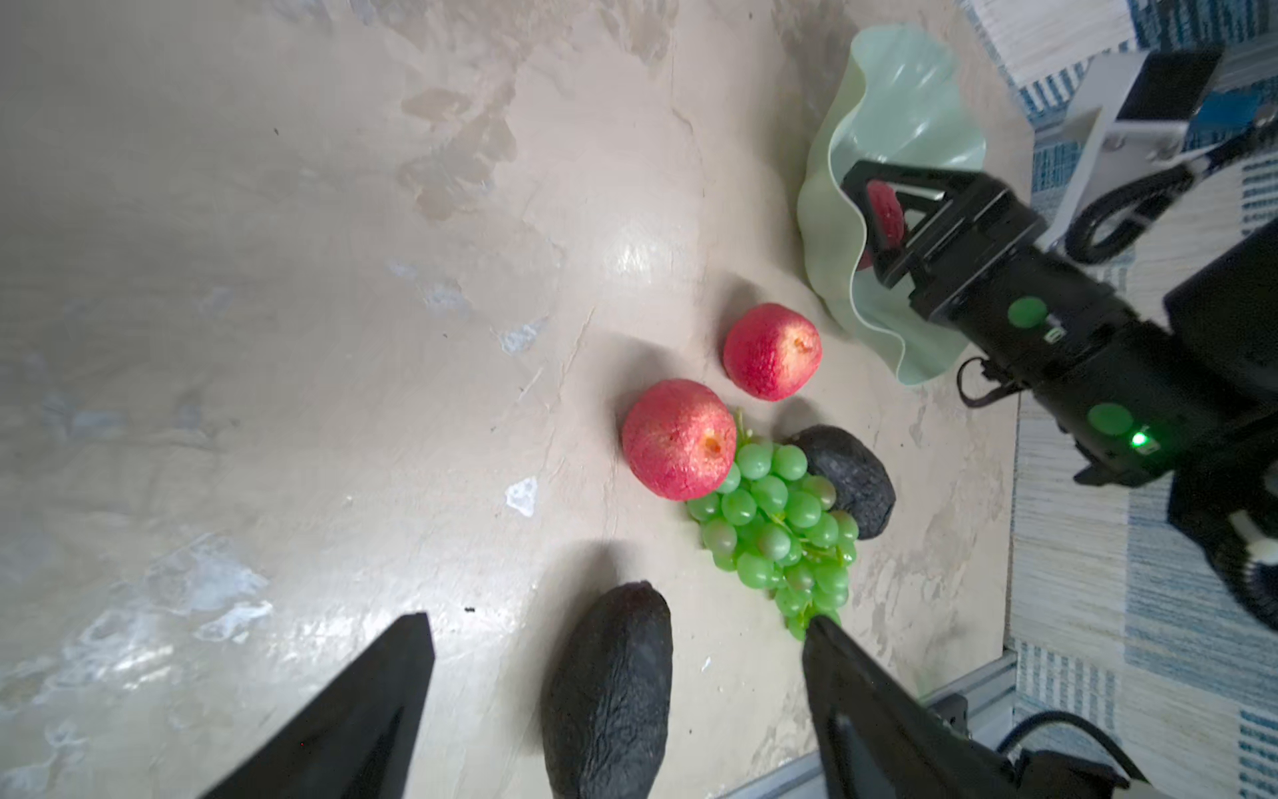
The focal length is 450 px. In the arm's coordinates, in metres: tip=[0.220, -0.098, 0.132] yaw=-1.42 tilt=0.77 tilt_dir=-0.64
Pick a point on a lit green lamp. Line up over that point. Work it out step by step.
Lit green lamp: at (1137, 438)
Where the gripper would land: (451, 524)
Gap right in the picture ≈ 0.263 m
Gap up in the picture ≈ 0.032 m
Picture right, in the arm's axes = (cos(yaw), sin(yaw)) = (cos(-1.42), sin(-1.42)) = (0.150, -0.989)
Picture up, in the arm's axes = (-sin(yaw), cos(yaw)) = (0.989, 0.150)
Move = gap right * picture right + gap up * picture up = 0.263 * (0.150, -0.989) + 0.032 * (0.989, 0.150) = (0.071, -0.255) m
Target = tip + move = (0.220, -0.098) + (0.071, -0.255) = (0.291, -0.353) m
Distance to move = sqrt(0.071^2 + (-0.255)^2) = 0.265 m
Lined up already (within 0.02 m)? 0.265 >= 0.02, so no
